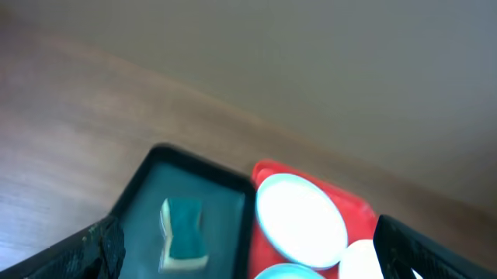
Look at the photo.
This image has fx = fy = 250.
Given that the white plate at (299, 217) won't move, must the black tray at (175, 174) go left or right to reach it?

Right.

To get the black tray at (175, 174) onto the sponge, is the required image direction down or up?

Down.

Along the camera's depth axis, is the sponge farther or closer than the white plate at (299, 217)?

Closer.

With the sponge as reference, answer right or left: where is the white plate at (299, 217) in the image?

Right.

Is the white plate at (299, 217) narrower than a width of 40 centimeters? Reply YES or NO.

YES.

